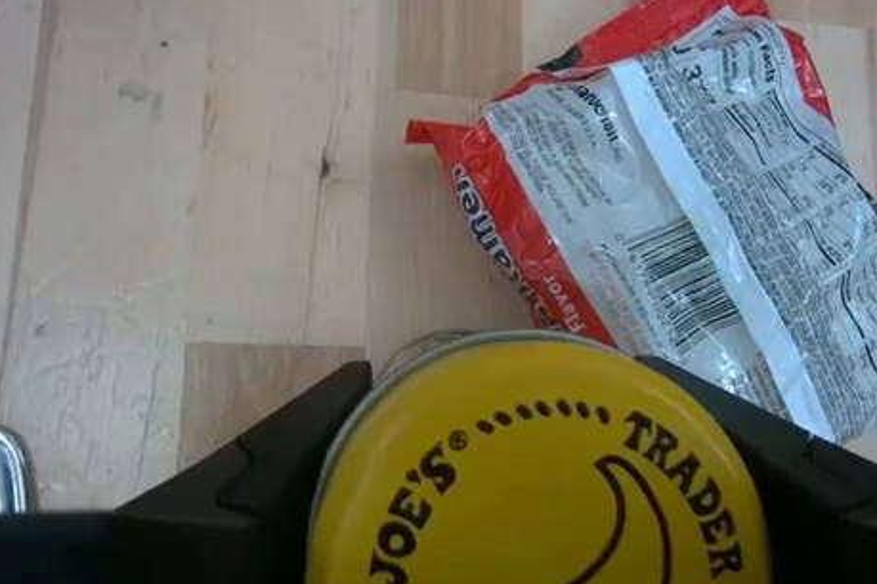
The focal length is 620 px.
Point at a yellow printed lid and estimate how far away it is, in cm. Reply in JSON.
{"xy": [539, 487], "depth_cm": 6.2}
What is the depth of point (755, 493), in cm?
6.5
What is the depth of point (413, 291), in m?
0.172
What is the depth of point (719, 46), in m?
0.166
